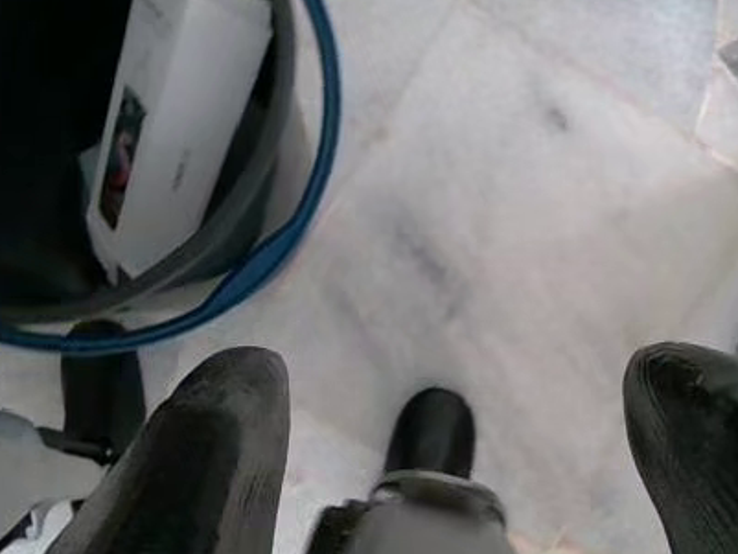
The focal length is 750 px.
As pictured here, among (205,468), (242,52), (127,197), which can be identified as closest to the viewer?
(205,468)

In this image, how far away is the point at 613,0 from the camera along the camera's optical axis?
0.666m

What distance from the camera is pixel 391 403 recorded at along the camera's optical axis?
637 mm

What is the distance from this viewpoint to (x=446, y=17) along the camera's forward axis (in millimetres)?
676

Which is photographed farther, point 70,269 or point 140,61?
point 70,269

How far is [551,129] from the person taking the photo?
2.151 ft

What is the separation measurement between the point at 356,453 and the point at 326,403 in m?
0.049

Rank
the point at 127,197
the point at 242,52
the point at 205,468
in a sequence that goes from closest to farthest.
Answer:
the point at 205,468
the point at 242,52
the point at 127,197

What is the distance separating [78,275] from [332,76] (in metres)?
0.283

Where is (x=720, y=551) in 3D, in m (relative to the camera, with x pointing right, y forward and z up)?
(0.036, 0.076, -0.028)

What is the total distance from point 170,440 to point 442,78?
0.634m

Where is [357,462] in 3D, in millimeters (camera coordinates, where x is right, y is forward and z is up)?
(-10, 633, -160)

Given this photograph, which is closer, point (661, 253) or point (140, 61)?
point (140, 61)

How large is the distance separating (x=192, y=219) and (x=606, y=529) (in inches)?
16.42

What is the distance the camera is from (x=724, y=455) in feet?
0.243

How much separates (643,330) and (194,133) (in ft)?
1.290

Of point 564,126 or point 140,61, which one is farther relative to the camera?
point 564,126

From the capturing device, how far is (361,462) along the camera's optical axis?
24.91 inches

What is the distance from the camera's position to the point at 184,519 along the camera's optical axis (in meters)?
0.061

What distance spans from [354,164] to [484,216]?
0.123 meters

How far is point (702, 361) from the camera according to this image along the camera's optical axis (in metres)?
0.088

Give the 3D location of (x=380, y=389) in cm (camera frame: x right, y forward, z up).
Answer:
(0.9, 63.9, -9.8)

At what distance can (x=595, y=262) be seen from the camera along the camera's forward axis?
25.14 inches
